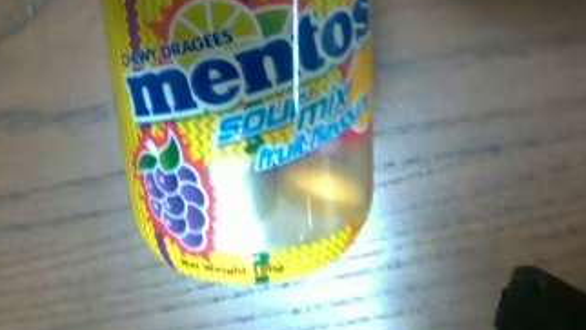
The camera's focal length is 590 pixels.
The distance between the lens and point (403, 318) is 19.1 cm.
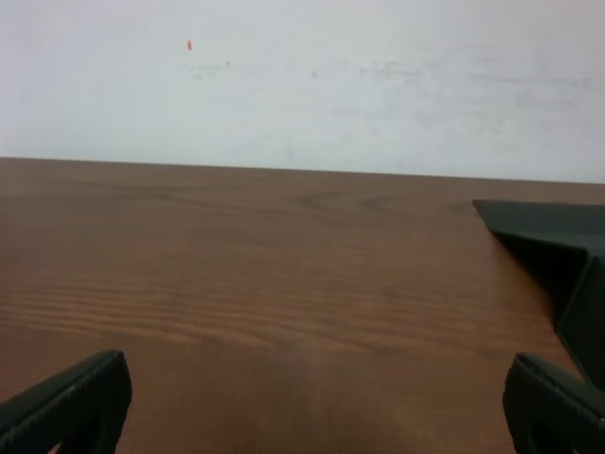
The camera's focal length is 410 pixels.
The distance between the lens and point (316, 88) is 55.1 cm.
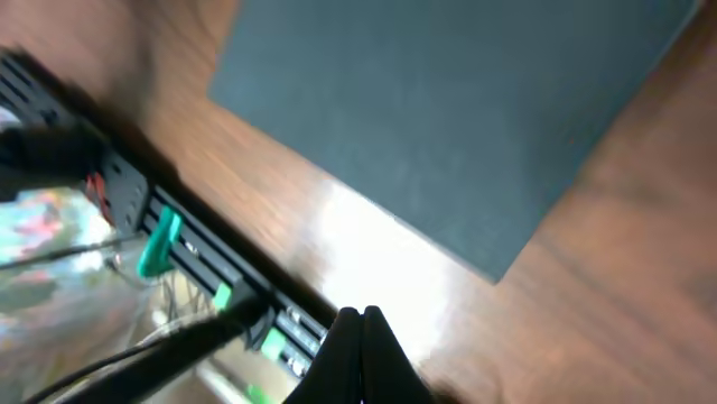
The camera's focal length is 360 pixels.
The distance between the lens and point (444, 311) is 26.4 cm.
